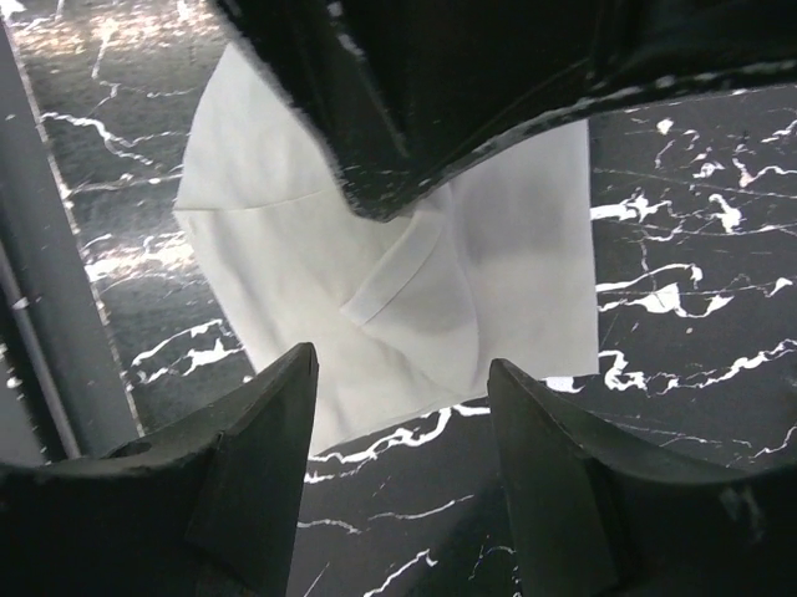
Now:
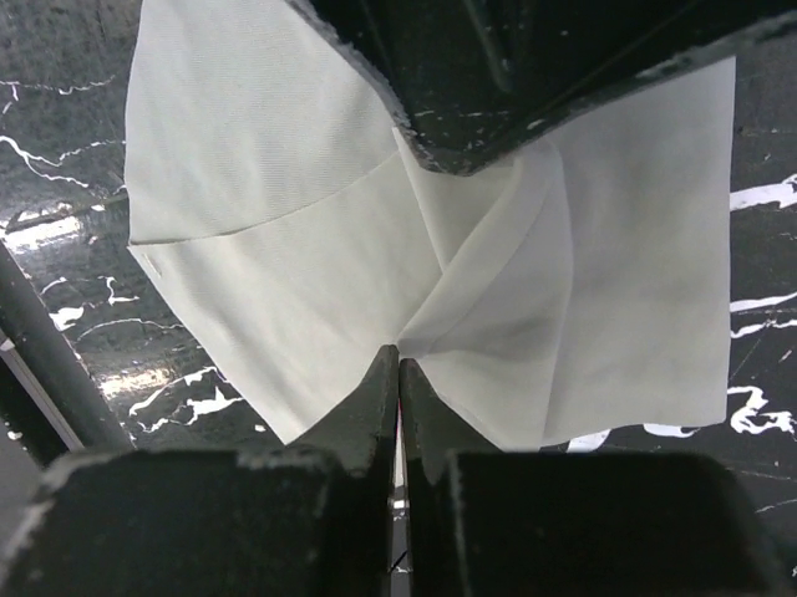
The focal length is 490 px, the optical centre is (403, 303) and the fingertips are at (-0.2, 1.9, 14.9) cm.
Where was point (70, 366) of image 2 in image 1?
[80, 322]
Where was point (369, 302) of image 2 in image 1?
[352, 269]
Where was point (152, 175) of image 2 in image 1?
[205, 160]
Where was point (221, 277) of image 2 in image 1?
[242, 241]
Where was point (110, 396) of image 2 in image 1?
[119, 345]
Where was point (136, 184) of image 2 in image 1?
[190, 165]
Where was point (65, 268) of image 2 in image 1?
[113, 226]
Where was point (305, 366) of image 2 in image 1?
[296, 320]
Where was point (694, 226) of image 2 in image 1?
[569, 228]
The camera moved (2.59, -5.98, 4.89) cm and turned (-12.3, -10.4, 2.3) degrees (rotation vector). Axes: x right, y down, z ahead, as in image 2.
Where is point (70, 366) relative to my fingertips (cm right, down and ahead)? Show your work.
In image 1: (80, 322)
Lens distortion: small
Without the rotation = (80, 322) rotated by (12.3, 10.4, -2.3) degrees = (191, 229)
Parallax in y = 229 - 366 = -137 px
Pixels from centre = 229 - 303 = -74 px
Depth = (focal length × move down - pixels from centre × move ahead) / parallax = (490 × (-5.98) - (-74) × 4.89) / (-137) = (-2930.2 - (-361.86)) / (-137) = -2568.34 / (-137) = 18.7 cm
Right of the camera ≈ -12.9 cm
Down from the camera ≈ 2.4 cm
Offset = (right, down, depth) - fingertips = (-12.9, 2.4, 18.7) - (-0.2, 1.9, 14.9) = (-12.7, 0.5, 3.8) cm
If I closed now, would that point be between the fingertips? no
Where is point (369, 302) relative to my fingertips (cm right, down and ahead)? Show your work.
In image 1: (352, 269)
Lens distortion: small
Without the rotation = (352, 269) rotated by (12.3, 10.4, -2.3) degrees = (438, 160)
Parallax in y = 160 - 302 = -142 px
Pixels from centre = 160 - 303 = -143 px
Depth = (focal length × move down - pixels from centre × move ahead) / parallax = (490 × (-5.98) - (-143) × 4.89) / (-142) = (-2930.2 - (-699.27)) / (-142) = -2230.93 / (-142) = 15.7 cm
Right of the camera = (x - centre x) × depth / focal length = (369 - 403) × 15.7 / 490 = -1.1 cm
Down from the camera = (y - centre y) × depth / focal length = (302 - 303) × 15.7 / 490 = 0.0 cm
Offset = (right, down, depth) - fingertips = (-1.1, 0.0, 15.7) - (-0.2, 1.9, 14.9) = (-0.9, -1.9, 0.8) cm
If I closed now, would that point be between the fingertips? no
